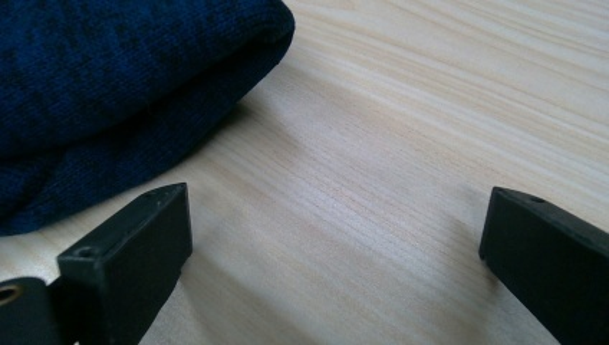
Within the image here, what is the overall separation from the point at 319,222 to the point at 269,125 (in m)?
0.04

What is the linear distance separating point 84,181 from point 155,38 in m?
0.06

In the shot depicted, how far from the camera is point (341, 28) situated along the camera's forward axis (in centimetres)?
14.7

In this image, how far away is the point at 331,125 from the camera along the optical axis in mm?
122

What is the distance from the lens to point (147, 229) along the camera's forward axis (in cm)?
6.2

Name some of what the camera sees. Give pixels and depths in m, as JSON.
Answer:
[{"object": "sweater", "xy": [108, 94], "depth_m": 0.090}]

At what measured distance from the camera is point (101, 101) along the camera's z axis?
91 millimetres

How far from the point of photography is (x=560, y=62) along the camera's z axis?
0.14 metres

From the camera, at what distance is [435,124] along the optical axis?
122 millimetres

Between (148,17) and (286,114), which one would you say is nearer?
(148,17)

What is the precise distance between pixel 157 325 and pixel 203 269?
19mm

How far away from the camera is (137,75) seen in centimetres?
9.0

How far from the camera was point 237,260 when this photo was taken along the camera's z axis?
0.10 metres

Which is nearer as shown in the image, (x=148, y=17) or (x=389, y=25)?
(x=148, y=17)

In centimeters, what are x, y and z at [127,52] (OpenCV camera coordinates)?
(-4.9, -3.3, 8.7)

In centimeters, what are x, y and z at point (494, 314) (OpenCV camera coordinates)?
(5.7, 4.2, 9.2)

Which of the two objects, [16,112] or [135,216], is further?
[16,112]

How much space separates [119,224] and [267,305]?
0.166ft
